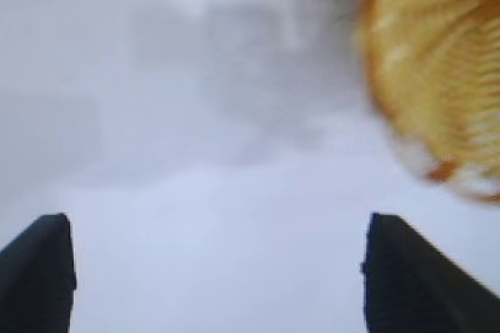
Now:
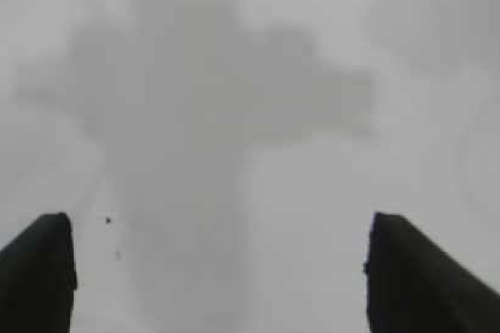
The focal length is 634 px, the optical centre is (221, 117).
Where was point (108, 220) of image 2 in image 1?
out of view
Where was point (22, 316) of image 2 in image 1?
on the gripper
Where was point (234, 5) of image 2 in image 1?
out of view
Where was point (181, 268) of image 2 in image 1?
out of view
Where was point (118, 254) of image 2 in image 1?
out of view
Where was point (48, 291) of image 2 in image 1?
on the gripper
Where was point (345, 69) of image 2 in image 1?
out of view
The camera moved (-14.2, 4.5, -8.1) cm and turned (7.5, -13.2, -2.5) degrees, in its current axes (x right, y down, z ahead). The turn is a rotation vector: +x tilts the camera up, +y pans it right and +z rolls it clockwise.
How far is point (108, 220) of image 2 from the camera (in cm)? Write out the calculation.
In image 1: out of view, so can't triangulate
Estimated depth ≈ 36.5 cm
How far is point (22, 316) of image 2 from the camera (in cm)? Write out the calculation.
In image 1: it moves with the camera, so can't triangulate
Estimated depth ≈ 9.6 cm
